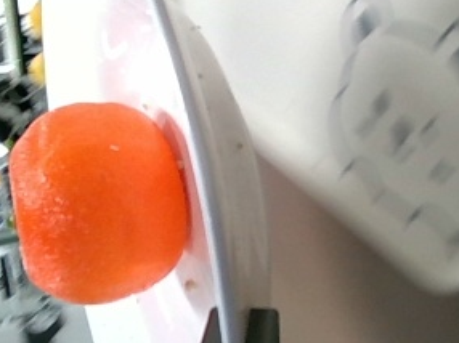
Please check if the orange located at column 98, row 191's width goes beyond 0.14m. Write 1 for yes and 0 for no.
Answer: 0
Find the depth of the orange located at column 98, row 191.
Answer: 0.199m
